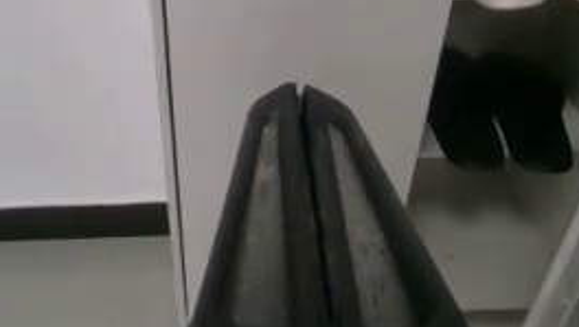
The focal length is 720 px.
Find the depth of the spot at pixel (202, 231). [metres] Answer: 0.864 metres
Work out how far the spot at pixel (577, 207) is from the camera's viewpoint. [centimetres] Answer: 94.0 centimetres
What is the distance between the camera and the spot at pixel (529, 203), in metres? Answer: 1.190 metres
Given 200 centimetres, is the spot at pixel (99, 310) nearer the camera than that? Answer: yes
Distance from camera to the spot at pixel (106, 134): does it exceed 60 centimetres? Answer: yes
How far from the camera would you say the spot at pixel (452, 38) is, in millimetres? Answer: 1082 millimetres
